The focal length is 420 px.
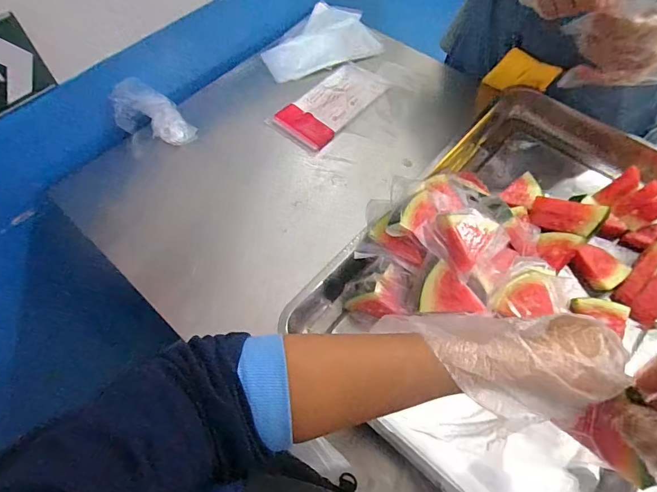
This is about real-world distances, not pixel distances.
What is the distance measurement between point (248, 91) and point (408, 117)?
0.356 meters

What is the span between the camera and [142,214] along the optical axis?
30.56 inches

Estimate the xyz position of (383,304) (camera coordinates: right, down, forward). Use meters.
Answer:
(0.067, 0.073, 0.525)

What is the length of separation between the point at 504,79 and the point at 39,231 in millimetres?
809

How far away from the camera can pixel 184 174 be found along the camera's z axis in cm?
80.4

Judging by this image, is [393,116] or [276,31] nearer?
[393,116]

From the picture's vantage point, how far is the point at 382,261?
0.527m

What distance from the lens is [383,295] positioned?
1.725 feet

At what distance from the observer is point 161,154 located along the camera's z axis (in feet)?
2.481

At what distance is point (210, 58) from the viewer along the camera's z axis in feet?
2.694

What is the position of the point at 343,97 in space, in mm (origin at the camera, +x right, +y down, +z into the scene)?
(26, -268, 754)

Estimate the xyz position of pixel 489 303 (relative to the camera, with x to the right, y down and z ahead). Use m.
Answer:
(0.190, 0.068, 0.511)

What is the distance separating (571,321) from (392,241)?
23.4cm

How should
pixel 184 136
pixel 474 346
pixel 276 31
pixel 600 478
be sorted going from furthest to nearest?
1. pixel 276 31
2. pixel 184 136
3. pixel 600 478
4. pixel 474 346

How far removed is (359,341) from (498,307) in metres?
0.280

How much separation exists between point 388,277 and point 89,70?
1.876 feet

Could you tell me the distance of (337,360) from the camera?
0.286m

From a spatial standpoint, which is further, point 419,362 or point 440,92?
point 440,92

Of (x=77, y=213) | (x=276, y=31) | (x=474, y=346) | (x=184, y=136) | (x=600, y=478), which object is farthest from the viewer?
(x=276, y=31)

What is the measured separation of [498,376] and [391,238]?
0.268m

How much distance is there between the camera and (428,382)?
302 millimetres

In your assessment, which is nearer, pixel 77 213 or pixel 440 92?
pixel 77 213

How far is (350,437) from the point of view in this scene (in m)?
0.481
